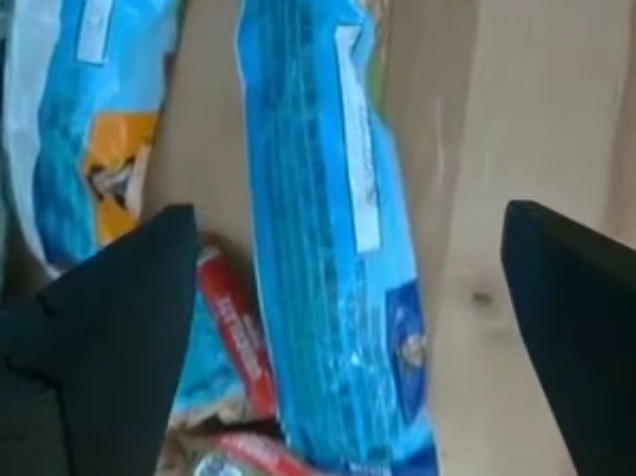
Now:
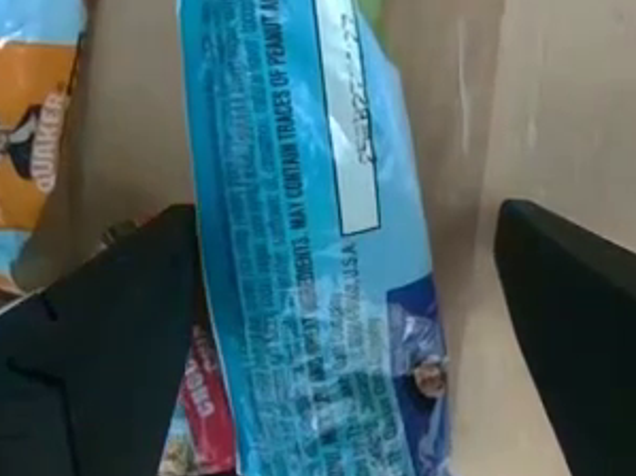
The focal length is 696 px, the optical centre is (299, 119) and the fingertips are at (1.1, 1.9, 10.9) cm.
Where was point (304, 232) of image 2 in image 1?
[331, 251]
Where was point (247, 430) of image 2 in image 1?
[286, 387]
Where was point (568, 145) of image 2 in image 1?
[513, 186]
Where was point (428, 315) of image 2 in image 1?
[413, 308]
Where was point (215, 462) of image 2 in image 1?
[262, 410]
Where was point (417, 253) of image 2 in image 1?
[407, 264]
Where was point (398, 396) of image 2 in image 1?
[391, 363]
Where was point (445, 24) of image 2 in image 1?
[427, 99]
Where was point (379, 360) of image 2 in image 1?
[379, 338]
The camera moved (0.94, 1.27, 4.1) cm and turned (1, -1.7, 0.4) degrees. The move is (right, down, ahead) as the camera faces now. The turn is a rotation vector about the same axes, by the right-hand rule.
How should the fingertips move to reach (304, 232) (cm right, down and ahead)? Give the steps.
Same point in image 1: (331, 251)
Lens distortion: small
Without the rotation = (331, 251) rotated by (-1, 1.7, -0.4) degrees = (353, 264)
Parallax in x = 353 − 304 = 49 px
Pixels from centre = 353 − 299 = 54 px
Depth = (focal length × move right − pixels from centre × move ahead) ÷ parallax = (696 × 0.94 − 54 × 4.1) ÷ 49 = (654.24 − 221.4) ÷ 49 = 432.84 ÷ 49 = 8.8 cm
Right of the camera = (x − centre x) × depth ÷ focal length = (304 − 299) × 8.8 ÷ 696 = 0.1 cm
Down from the camera = (y − centre y) × depth ÷ focal length = (232 − 119) × 8.8 ÷ 696 = 1.4 cm
Offset = (right, down, depth) − fingertips = (0.1, 1.4, 8.8) − (1.1, 1.9, 10.9) = (-1.0, -0.5, -2.1) cm
Between the fingers? maybe
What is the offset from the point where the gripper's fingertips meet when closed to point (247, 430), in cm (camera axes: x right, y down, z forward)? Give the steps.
Same point in image 1: (286, 387)
Lens distortion: small
Without the rotation = (286, 387) rotated by (-1, 1.7, -0.4) degrees = (309, 401)
Parallax in x = 309 − 247 = 62 px
Pixels from centre = 309 − 299 = 10 px
Depth = (focal length × move right − pixels from centre × move ahead) ÷ parallax = (696 × 0.94 − 10 × 4.1) ÷ 62 = (654.24 − 41) ÷ 62 = 613.24 ÷ 62 = 9.9 cm
Right of the camera = (x − centre x) × depth ÷ focal length = (247 − 299) × 9.9 ÷ 696 = -0.7 cm
Down from the camera = (y − centre y) × depth ÷ focal length = (430 − 119) × 9.9 ÷ 696 = 4.4 cm
Offset = (right, down, depth) − fingertips = (-0.7, 4.4, 9.9) − (1.1, 1.9, 10.9) = (-1.8, 2.5, -1.0) cm
Between the fingers? no
